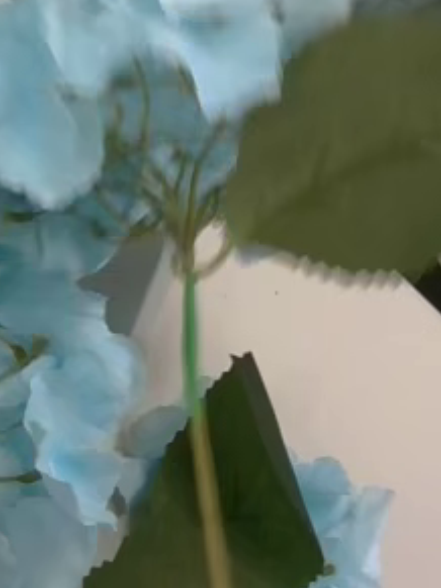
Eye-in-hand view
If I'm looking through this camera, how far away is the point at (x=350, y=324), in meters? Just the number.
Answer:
0.532
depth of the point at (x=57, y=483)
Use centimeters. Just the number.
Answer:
24.7
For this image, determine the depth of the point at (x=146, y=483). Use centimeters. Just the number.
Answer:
34.3
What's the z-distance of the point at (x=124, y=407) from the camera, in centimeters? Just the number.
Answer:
26.3
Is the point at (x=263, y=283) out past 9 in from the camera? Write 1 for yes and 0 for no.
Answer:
1
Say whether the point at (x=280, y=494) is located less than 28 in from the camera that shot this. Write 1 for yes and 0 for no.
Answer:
1
